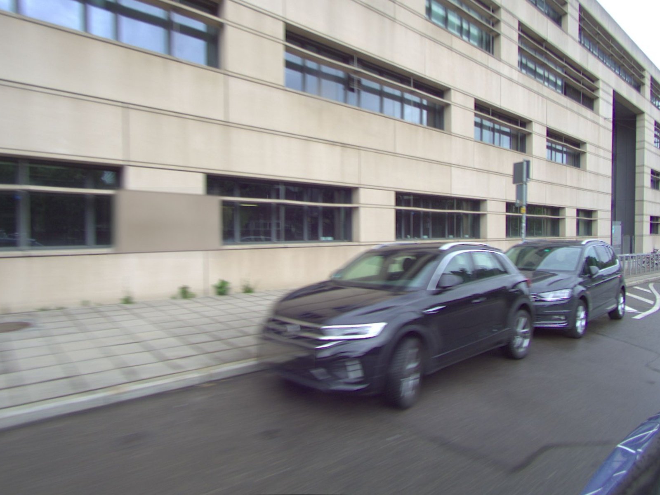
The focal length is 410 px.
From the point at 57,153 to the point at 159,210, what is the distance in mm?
2207

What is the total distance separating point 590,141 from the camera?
27743mm

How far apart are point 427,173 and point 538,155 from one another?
1008 centimetres

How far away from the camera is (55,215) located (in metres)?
8.02

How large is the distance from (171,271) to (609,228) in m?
32.0

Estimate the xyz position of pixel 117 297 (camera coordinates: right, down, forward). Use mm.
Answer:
(-4476, 1015, 8338)

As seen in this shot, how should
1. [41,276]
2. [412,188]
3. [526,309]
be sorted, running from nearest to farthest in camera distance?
[526,309]
[41,276]
[412,188]

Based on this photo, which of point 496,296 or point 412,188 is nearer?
point 496,296

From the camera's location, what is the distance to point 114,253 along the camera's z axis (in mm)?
8283

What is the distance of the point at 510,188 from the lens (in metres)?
20.2

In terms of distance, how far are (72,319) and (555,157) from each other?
86.7 ft

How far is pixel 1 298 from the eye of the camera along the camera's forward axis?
22.9 ft

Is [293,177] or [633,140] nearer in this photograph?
[293,177]

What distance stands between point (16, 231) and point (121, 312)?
2530 millimetres

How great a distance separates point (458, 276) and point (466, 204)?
16.1 meters

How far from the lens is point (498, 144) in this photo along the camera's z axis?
763 inches

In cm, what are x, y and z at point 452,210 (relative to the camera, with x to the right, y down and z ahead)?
(492, -144, 1699)

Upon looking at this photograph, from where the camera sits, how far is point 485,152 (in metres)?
18.6

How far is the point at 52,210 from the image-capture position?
7.97 meters

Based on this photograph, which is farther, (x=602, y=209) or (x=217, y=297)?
(x=602, y=209)

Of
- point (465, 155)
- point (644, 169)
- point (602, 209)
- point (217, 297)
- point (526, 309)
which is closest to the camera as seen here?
point (526, 309)

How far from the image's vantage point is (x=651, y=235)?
3872 centimetres

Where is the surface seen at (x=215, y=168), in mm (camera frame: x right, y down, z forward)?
(-2800, -1842, 9793)
